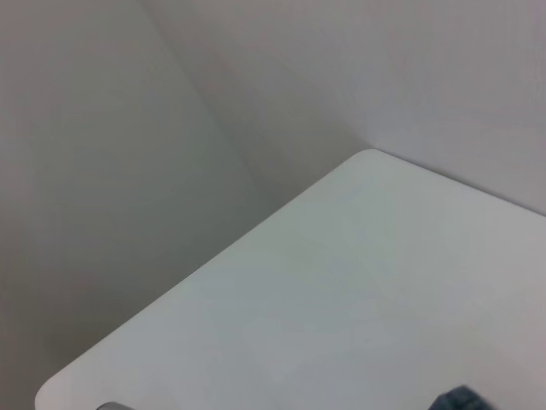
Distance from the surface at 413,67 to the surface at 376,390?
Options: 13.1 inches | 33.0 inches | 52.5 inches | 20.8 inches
13.1 inches
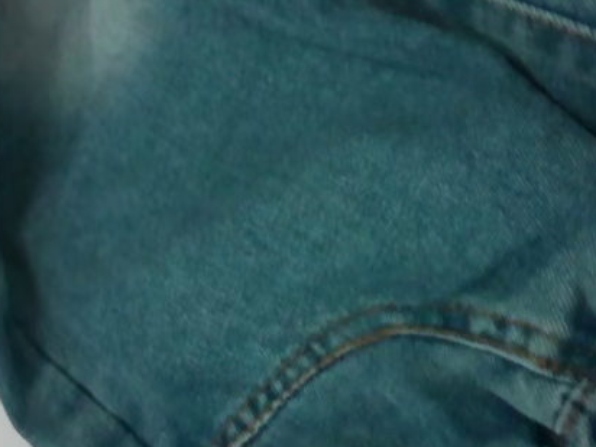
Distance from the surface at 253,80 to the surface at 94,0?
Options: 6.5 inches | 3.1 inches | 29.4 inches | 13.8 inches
3.1 inches
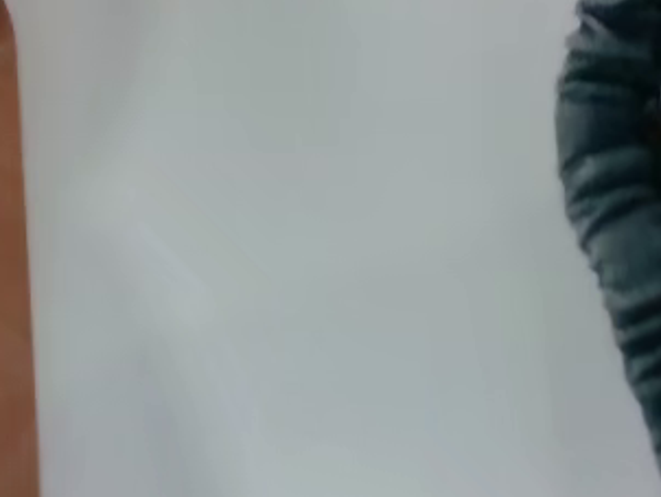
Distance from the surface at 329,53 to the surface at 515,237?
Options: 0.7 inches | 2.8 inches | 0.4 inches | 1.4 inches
2.8 inches
